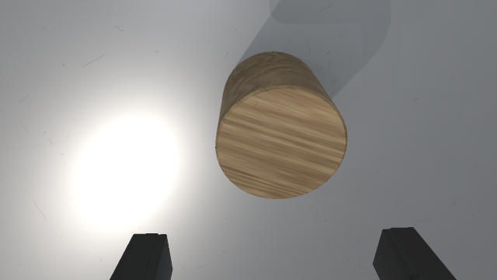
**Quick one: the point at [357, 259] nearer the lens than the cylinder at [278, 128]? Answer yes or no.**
no

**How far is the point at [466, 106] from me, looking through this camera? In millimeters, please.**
~199mm

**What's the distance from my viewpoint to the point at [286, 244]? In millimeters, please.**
~259mm

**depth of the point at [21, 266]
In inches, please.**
~10.5in

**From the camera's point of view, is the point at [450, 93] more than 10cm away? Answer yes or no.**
yes

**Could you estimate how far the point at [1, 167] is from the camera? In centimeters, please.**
~21.6cm

